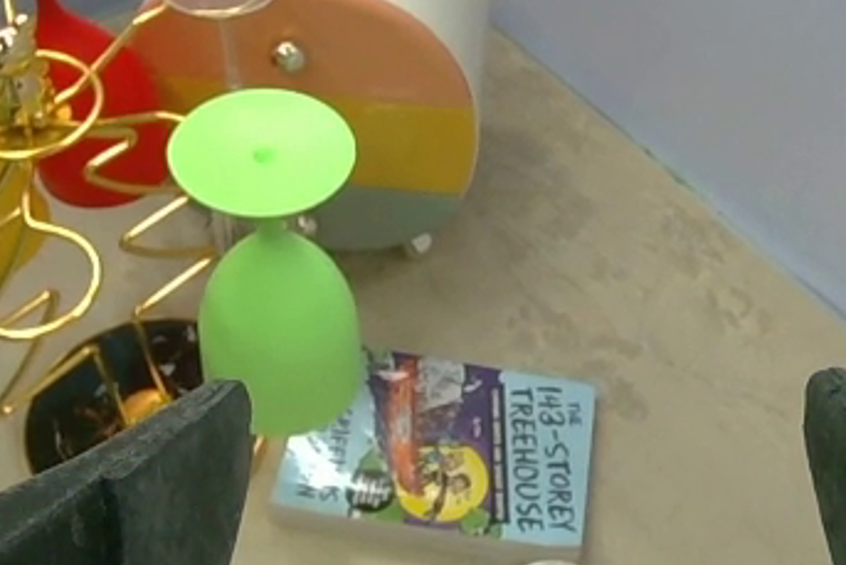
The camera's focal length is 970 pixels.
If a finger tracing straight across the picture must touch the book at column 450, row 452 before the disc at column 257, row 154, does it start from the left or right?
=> right
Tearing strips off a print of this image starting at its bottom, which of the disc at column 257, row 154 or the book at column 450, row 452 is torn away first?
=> the book
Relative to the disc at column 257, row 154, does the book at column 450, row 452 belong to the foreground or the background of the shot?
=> the background
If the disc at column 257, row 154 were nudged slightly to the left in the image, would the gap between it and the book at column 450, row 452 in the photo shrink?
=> no
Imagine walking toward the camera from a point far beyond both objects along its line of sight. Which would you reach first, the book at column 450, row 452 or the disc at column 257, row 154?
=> the book
